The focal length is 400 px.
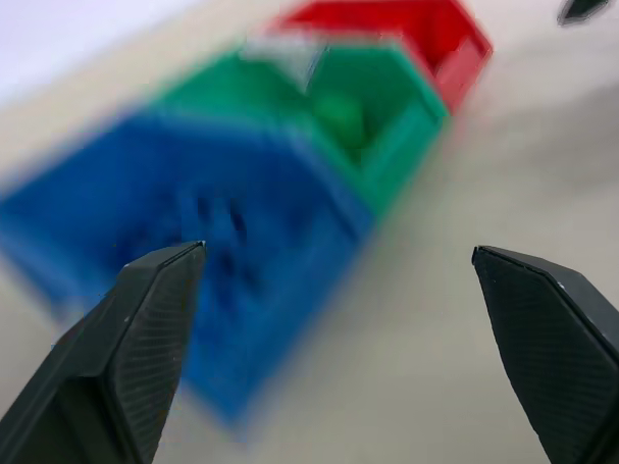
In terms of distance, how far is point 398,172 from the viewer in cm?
24.3

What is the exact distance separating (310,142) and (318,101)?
13.1 centimetres

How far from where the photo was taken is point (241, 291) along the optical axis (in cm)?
21.4

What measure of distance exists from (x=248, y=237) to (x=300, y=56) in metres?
0.156

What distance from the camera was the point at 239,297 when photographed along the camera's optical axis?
20.9cm

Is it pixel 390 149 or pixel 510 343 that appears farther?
pixel 390 149

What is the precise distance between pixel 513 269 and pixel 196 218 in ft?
0.708

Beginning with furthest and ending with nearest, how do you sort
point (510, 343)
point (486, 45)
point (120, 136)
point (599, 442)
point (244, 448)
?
point (486, 45) → point (120, 136) → point (244, 448) → point (510, 343) → point (599, 442)

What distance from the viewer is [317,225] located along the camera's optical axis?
0.677ft

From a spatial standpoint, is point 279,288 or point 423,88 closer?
point 279,288

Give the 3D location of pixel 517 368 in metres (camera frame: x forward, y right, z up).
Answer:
(0.080, 0.042, -0.028)

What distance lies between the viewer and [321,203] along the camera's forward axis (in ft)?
0.696

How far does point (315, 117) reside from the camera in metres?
0.314

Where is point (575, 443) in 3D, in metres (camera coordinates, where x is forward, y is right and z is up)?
(0.064, 0.043, -0.034)

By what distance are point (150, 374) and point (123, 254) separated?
21.5cm

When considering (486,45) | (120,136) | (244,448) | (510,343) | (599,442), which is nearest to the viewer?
(599,442)

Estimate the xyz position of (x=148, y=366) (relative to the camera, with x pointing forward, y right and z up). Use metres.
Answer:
(0.067, -0.027, -0.023)

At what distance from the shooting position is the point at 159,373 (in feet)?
0.234

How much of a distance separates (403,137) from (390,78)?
56 mm

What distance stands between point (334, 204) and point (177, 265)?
0.436 ft

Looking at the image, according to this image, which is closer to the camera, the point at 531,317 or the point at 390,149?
the point at 531,317

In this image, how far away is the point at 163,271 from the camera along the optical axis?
0.248 ft

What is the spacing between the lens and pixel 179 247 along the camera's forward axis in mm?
94
